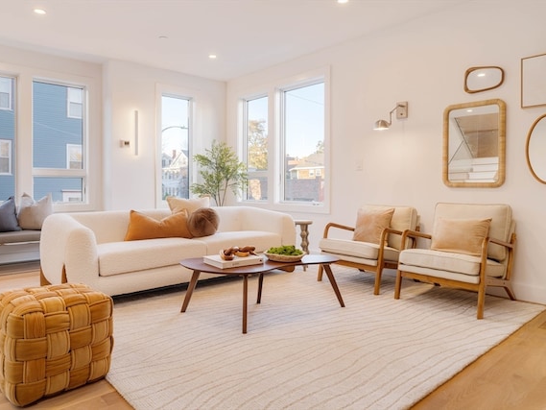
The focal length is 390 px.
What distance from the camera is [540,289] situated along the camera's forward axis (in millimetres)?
3374

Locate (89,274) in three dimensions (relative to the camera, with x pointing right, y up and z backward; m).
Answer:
(-1.41, -0.53, -3.00)

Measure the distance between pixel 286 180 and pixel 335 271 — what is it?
1.88 meters

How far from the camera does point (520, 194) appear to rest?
3480 millimetres

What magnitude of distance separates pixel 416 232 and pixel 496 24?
2.03 metres

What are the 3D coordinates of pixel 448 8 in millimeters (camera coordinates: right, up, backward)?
(1734, 1943, -3894)

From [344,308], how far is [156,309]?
1.47 m

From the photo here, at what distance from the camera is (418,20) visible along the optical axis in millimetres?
4150

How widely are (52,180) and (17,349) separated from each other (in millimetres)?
4286

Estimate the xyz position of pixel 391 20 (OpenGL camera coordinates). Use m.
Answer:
(1.28, 1.98, -4.22)

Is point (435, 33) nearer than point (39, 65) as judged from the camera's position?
Yes

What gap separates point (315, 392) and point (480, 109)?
3.13 metres

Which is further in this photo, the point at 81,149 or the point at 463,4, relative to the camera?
the point at 81,149

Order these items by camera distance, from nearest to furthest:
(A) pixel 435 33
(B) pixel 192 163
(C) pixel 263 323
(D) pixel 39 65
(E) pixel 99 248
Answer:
(C) pixel 263 323
(E) pixel 99 248
(A) pixel 435 33
(D) pixel 39 65
(B) pixel 192 163

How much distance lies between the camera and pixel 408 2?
149 inches

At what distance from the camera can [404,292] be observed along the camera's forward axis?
3689 mm

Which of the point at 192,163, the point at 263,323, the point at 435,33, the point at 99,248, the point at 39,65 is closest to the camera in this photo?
the point at 263,323

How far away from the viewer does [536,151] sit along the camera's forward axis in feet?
11.1

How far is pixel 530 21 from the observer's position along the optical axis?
339 centimetres

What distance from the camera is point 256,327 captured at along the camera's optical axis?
8.71 ft

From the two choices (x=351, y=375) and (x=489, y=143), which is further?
(x=489, y=143)

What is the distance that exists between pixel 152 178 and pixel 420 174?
379cm

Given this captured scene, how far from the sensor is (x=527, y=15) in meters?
3.41
